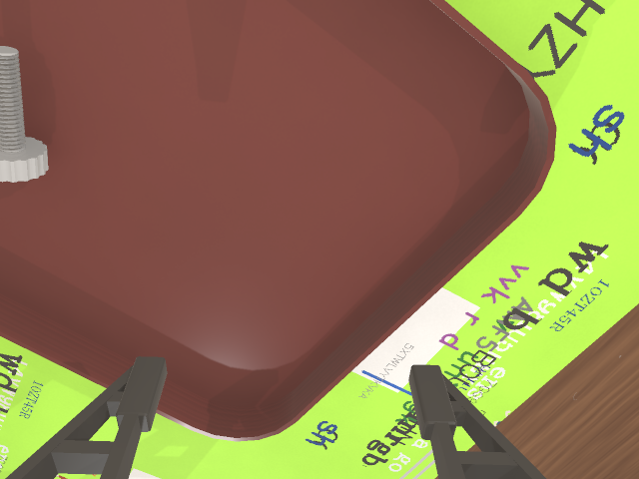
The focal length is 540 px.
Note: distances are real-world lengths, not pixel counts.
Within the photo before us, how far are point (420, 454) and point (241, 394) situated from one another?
86 millimetres

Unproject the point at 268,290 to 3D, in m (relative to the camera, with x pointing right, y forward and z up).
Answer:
(-0.019, 0.191, -0.018)

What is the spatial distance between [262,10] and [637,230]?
0.138 metres

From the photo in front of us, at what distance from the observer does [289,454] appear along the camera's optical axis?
0.241 metres

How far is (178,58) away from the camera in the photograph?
150mm

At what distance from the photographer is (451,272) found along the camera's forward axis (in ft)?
0.550

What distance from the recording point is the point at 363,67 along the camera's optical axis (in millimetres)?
151

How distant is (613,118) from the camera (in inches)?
6.34

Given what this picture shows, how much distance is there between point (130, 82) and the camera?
6.05 inches

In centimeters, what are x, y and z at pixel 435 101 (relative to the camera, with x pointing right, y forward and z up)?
(3.3, 15.6, 4.0)

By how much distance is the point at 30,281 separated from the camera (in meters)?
0.191

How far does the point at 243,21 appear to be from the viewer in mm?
145

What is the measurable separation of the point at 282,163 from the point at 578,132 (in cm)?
8.9

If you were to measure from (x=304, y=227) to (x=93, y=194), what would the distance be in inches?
2.75
